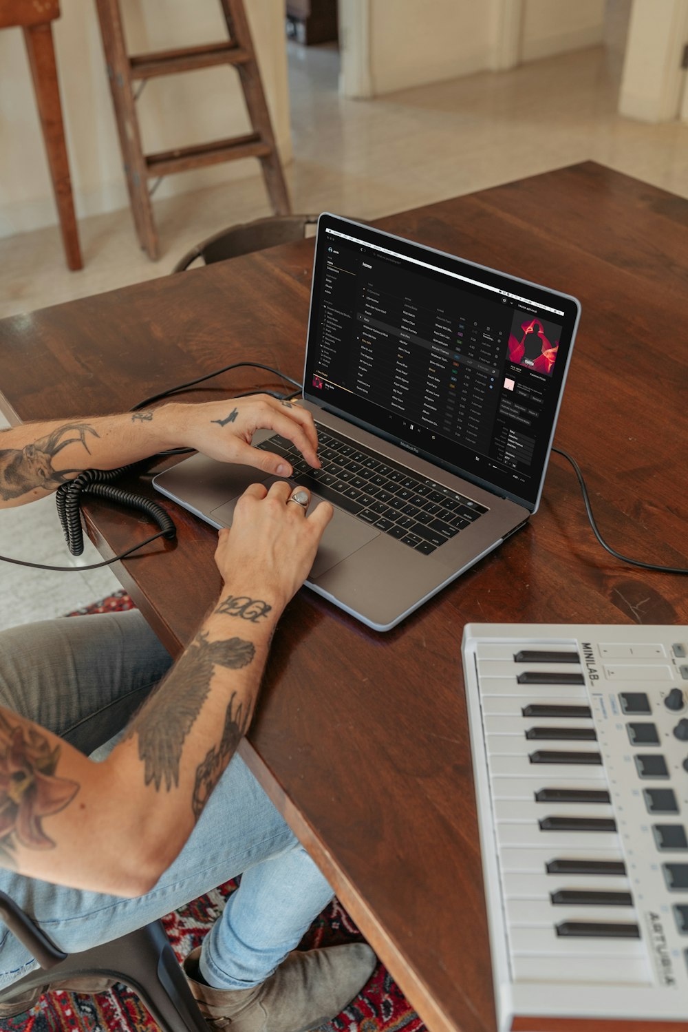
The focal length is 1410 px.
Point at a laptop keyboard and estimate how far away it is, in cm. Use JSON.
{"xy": [380, 491], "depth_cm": 149.8}
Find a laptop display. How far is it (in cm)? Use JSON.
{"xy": [438, 355], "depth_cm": 147.8}
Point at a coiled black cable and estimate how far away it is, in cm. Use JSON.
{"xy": [111, 494], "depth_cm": 152.9}
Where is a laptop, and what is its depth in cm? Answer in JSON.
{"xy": [411, 417], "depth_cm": 153.3}
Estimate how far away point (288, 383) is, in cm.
169.4
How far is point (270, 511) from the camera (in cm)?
143.1
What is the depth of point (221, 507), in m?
1.50
